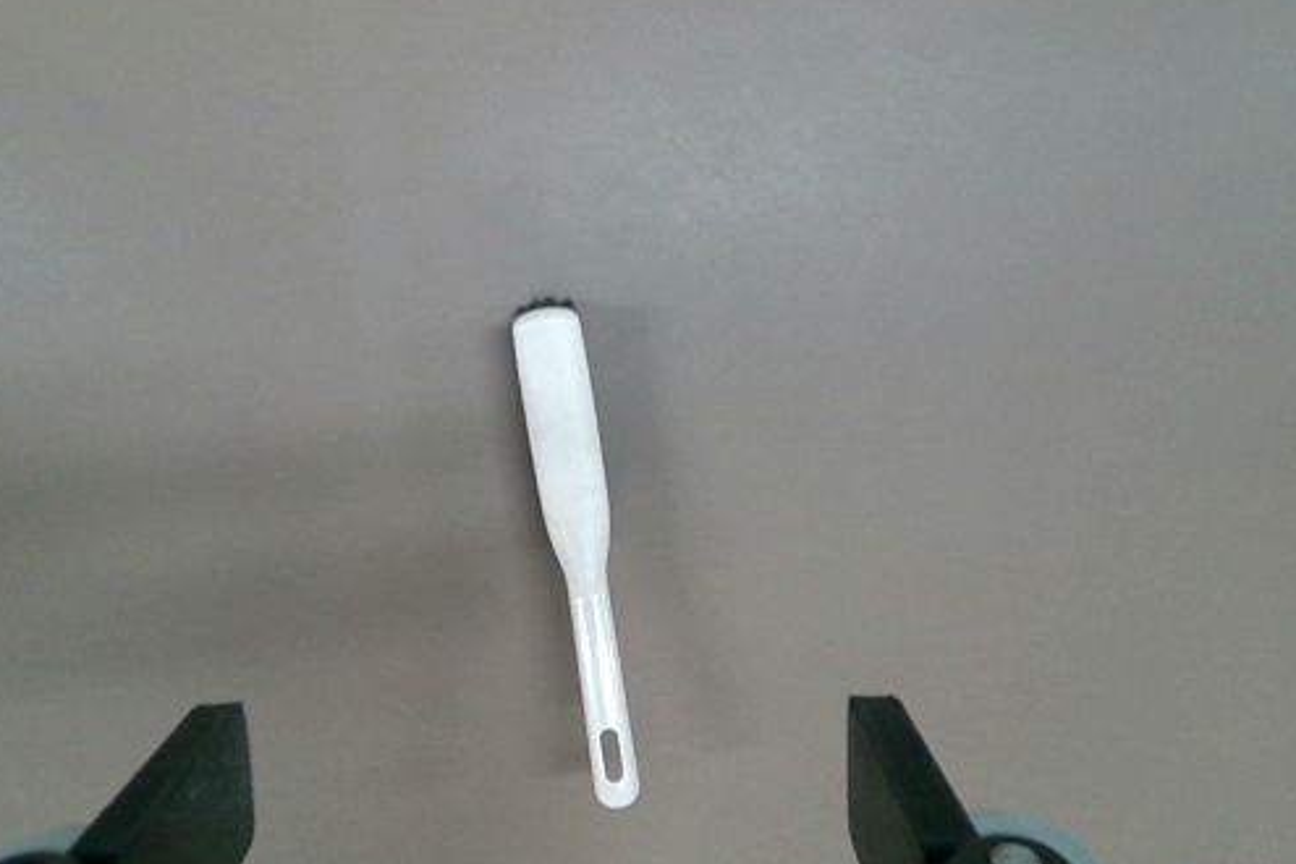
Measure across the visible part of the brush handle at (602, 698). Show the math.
Real size ~ 11.5 cm
Edges: (587, 596), (620, 808)
Size in the image = sqrt((620 - 587)**2 + (808 - 596)**2) = 215 px
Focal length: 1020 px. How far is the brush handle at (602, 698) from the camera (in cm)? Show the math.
Depth = focal length * real size / size in the image = 1020 * 11.5 / 215 = 54.6 cm
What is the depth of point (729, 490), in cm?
62.5
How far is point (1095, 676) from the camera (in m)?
0.645
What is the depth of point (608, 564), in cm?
62.5
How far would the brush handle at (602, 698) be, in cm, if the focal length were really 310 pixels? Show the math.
Depth = focal length * real size / size in the image = 310 * 11.5 / 215 = 16.6 cm
